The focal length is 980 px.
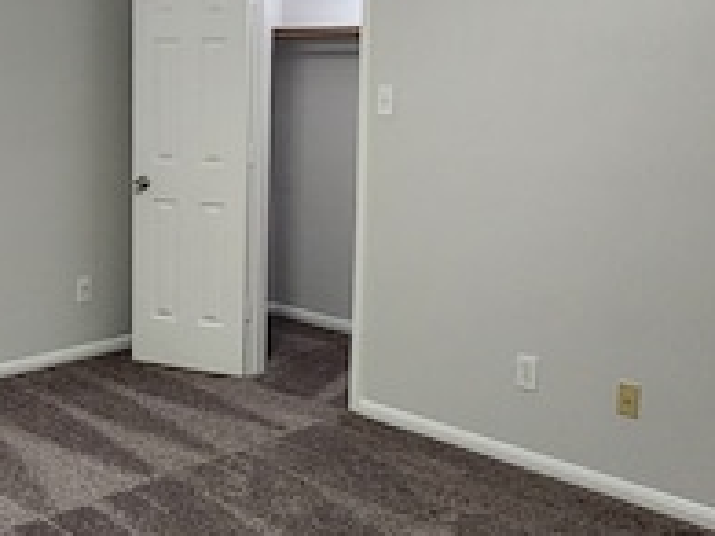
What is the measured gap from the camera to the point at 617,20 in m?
3.33

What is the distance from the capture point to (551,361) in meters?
3.62

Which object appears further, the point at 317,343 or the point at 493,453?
the point at 317,343

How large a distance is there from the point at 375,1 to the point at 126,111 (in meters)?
1.43

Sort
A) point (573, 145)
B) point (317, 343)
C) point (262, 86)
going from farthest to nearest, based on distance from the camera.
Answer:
point (317, 343) > point (262, 86) > point (573, 145)

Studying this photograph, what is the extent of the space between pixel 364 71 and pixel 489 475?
5.14ft

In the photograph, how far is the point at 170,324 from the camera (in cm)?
456

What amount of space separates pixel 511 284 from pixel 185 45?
1.78m

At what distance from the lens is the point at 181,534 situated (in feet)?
9.79

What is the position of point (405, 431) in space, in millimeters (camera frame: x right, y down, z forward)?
(151, 625, 3996)

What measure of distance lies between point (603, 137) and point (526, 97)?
0.30 meters

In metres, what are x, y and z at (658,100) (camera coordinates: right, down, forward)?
(0.91, -0.53, 3.29)

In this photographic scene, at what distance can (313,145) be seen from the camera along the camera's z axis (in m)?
5.48

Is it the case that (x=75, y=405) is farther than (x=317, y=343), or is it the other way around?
(x=317, y=343)

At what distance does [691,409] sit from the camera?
3374 mm

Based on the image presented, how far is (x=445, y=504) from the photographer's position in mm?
3363

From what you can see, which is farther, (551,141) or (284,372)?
(284,372)

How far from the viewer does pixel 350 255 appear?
5.40 metres

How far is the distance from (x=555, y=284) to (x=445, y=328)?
1.57 feet

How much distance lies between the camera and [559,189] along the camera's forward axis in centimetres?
352

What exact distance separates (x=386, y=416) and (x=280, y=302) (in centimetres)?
185

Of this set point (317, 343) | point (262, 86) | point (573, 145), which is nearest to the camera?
point (573, 145)

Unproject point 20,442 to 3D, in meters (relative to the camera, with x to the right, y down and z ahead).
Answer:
(-1.26, 0.65, 3.54)
